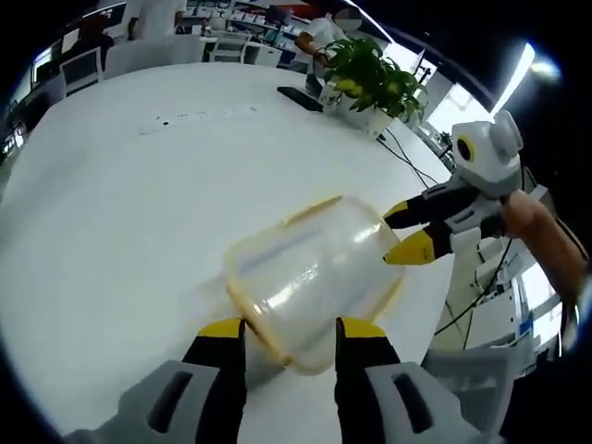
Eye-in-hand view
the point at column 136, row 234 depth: 0.161 meters.
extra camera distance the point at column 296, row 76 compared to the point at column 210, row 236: 0.596 meters.
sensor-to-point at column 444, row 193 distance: 0.165 meters.
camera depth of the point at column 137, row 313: 0.125 meters.
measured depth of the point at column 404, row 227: 0.204 meters.
